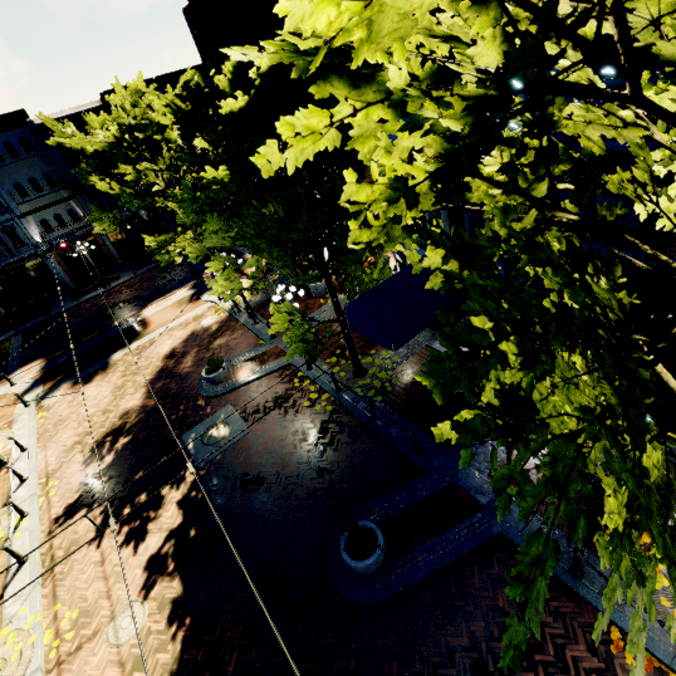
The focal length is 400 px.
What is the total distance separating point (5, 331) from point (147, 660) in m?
28.5

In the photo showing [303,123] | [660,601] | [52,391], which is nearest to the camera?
[303,123]

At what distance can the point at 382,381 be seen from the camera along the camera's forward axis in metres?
14.5

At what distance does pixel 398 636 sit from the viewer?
8.61 metres

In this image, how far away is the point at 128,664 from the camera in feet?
32.1

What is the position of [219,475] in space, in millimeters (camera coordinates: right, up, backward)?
(-3807, -4393, -13381)

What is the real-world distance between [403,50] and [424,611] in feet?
33.1

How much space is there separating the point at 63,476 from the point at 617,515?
1769 cm

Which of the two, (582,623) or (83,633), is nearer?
(582,623)

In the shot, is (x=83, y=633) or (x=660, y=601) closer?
(x=660, y=601)

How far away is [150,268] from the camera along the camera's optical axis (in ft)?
104

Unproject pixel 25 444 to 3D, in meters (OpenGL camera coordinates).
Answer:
(-13.03, -4.37, -17.56)

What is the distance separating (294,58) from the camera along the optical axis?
2099 millimetres

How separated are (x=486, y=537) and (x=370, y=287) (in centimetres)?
746

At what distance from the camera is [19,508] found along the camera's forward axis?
46.1ft

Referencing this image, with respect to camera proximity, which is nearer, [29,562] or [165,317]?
[29,562]

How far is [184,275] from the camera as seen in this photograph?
1132 inches

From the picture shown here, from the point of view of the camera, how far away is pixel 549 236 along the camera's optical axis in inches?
210

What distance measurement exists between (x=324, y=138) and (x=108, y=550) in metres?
13.9

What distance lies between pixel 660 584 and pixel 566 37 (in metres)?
9.94

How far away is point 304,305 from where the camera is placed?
66.6 ft

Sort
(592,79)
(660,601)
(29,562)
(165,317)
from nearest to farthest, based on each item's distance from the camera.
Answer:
(592,79) < (660,601) < (29,562) < (165,317)

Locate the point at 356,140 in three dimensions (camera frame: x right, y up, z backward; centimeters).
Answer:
(13, 139, -273)
